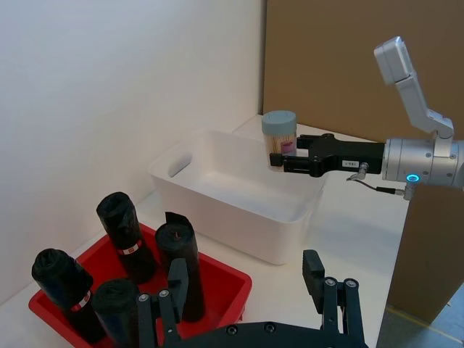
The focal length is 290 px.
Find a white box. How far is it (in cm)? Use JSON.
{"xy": [214, 179], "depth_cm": 67.2}
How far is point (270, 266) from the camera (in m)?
0.475
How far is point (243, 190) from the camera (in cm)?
63.9
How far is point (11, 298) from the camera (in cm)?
44.4
